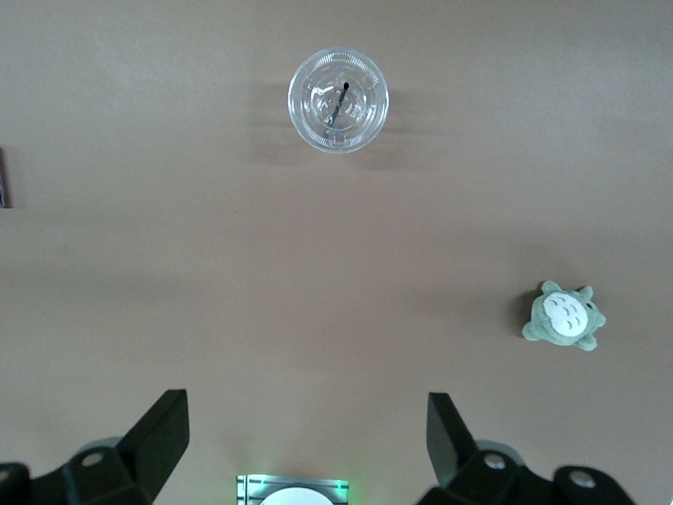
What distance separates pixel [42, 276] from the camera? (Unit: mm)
Close to 600 mm.
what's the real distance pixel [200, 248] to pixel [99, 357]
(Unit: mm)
Roughly 253 mm.
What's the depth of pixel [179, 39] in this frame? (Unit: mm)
509 mm or so.
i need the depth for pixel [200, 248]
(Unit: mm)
Looks like 587 mm.
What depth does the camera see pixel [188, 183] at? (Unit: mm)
About 561 mm from the camera.
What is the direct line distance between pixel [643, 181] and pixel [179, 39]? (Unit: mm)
Close to 646 mm.
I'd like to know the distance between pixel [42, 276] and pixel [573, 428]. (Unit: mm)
Roughly 877 mm in a straight line.
